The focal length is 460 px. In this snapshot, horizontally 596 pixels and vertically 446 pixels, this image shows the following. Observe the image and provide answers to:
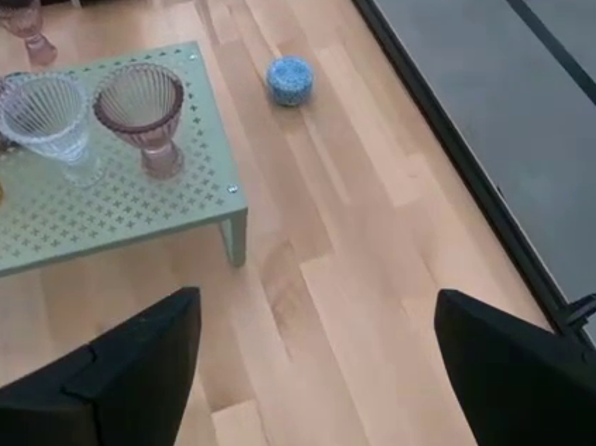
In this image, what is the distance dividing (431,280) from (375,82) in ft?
0.99

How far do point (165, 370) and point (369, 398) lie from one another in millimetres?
426

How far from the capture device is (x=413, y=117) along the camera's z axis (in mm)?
640

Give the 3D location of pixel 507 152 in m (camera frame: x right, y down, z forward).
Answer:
(0.757, -0.254, 1.683)

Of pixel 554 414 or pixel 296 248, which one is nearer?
pixel 554 414

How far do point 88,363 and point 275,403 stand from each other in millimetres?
422

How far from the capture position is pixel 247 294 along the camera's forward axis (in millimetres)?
509

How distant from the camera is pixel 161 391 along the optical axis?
0.258 ft

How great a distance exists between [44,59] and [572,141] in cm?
175.4

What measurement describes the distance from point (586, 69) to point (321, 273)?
6.283ft

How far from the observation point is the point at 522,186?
1619mm

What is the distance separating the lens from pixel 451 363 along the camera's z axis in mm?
99

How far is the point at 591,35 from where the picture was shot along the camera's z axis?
1996 mm

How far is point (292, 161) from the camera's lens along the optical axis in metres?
0.60

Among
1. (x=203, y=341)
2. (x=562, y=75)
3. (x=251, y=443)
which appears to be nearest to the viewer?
(x=251, y=443)

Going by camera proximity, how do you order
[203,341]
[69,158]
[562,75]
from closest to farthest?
1. [69,158]
2. [203,341]
3. [562,75]

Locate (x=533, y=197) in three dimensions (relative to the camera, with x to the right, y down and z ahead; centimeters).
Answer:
(80.8, -8.6, 160.0)

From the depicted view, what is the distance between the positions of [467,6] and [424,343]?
1970 mm

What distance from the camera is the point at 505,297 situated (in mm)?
527

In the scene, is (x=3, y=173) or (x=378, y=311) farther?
(x=378, y=311)

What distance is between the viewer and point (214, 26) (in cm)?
69.8

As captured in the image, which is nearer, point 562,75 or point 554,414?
point 554,414

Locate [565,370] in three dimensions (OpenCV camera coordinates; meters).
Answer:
(0.039, 0.022, 0.068)
